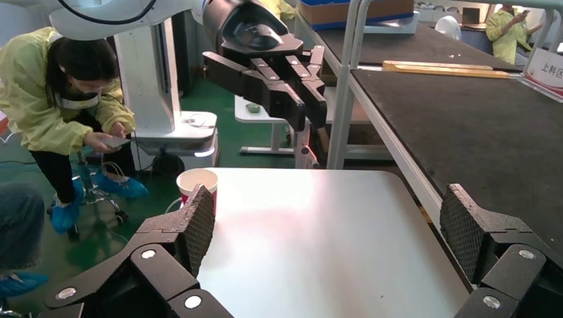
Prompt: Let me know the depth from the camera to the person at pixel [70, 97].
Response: ~155.9 cm

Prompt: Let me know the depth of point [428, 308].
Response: ~62.0 cm

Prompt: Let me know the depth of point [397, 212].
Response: ~87.0 cm

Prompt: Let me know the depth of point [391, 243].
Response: ~77.3 cm

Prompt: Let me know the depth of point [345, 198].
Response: ~92.0 cm

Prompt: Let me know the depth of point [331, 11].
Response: ~176.9 cm

